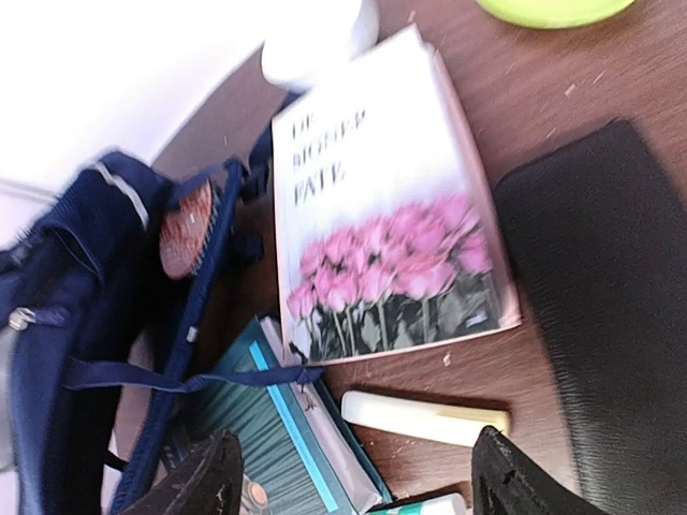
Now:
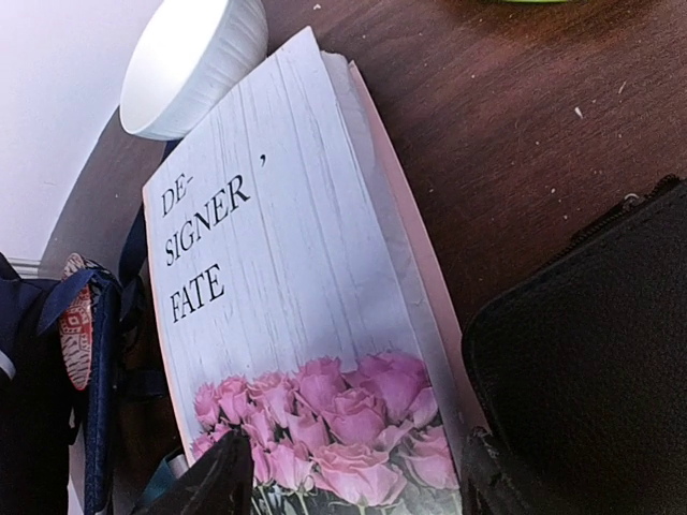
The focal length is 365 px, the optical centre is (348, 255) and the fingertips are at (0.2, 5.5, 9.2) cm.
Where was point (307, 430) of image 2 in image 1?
[393, 251]
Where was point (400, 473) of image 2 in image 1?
[453, 267]
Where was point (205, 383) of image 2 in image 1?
[315, 239]
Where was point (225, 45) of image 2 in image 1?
[357, 32]
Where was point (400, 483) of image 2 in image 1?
[453, 273]
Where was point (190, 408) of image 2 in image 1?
[295, 264]
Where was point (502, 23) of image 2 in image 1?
[530, 39]
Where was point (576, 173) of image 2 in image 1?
[565, 125]
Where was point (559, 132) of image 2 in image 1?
[557, 102]
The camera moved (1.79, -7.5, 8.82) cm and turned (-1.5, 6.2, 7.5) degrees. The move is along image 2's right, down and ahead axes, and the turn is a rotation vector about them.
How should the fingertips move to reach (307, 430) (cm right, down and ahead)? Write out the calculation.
Same point in image 1: (393, 251)
Lens distortion: too large to triangulate
Depth ≈ 12.4 cm
Right of the camera ≈ -1.5 cm
Down from the camera ≈ 6.5 cm
From the fingertips = (right, down, depth) - fingertips = (-1.5, 6.5, 12.4) - (0.2, 5.5, 9.2) = (-1.7, 1.0, 3.2) cm
Between the fingers? no
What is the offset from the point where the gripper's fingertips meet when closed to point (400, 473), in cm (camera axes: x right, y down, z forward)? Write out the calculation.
Same point in image 1: (453, 267)
Lens distortion: too large to triangulate
Depth ≈ 10.2 cm
Right of the camera ≈ 1.7 cm
Down from the camera ≈ 7.0 cm
From the fingertips = (right, down, depth) - fingertips = (1.7, 7.0, 10.2) - (0.2, 5.5, 9.2) = (1.5, 1.5, 1.0) cm
Between the fingers? no
